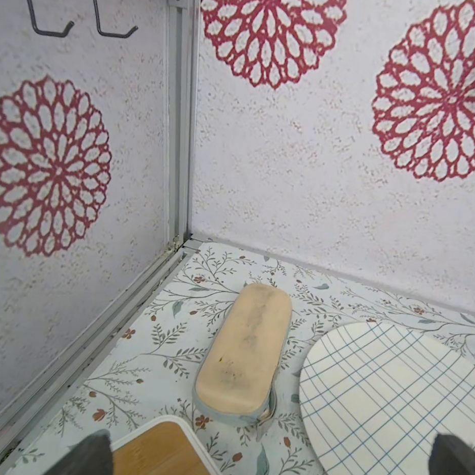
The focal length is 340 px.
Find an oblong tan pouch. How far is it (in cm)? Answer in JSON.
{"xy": [236, 372], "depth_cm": 33.2}
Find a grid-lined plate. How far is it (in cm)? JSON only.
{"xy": [389, 389], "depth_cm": 39.3}
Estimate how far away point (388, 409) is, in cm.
37.0
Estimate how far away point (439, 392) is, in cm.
40.1
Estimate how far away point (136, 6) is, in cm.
40.8
